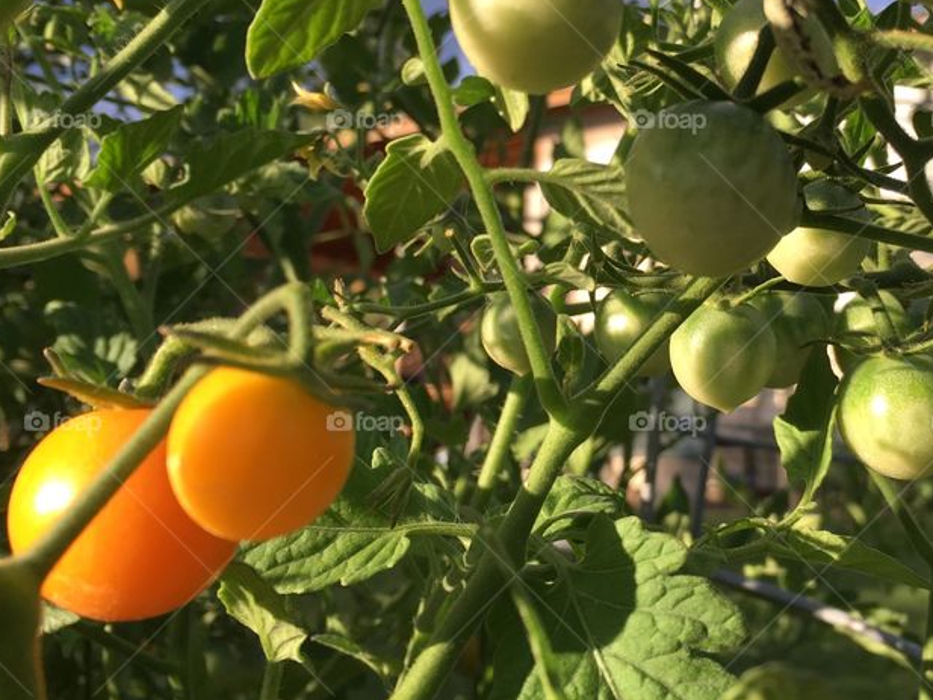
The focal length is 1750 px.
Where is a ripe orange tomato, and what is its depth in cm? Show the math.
Position in the image: (120, 534)
Opposite edges: (41, 440), (180, 603)
Apparent span = sqrt((180 - 41)^2 + (603 - 440)^2) = 214 px
Physical span ≈ 2.8 cm
Distance from the camera = focal length * physical span / apparent span = 1750 * 2.8 / 214 = 22.9 cm
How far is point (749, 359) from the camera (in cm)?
31.7
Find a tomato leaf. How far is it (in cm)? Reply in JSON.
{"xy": [307, 17], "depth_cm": 27.2}
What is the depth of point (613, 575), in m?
0.287
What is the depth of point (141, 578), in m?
0.230
